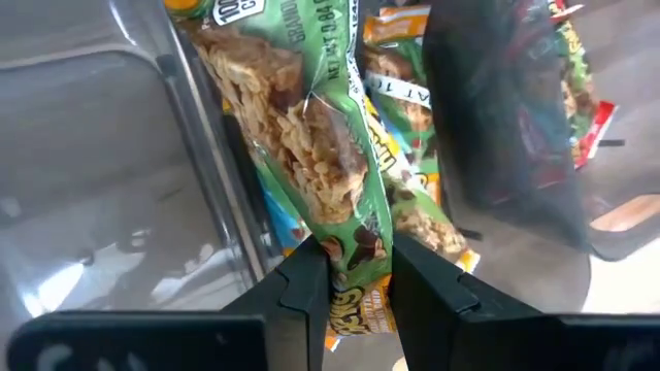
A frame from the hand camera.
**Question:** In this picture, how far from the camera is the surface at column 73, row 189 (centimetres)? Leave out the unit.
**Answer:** 15.3

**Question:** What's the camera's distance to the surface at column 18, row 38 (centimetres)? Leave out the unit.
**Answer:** 13.9

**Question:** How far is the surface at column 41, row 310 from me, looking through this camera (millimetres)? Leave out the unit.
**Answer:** 151

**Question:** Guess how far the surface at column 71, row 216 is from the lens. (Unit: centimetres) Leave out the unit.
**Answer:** 15.3

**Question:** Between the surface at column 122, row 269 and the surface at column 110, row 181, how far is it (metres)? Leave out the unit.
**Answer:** 0.043

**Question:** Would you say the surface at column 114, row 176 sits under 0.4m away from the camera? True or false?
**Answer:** True.

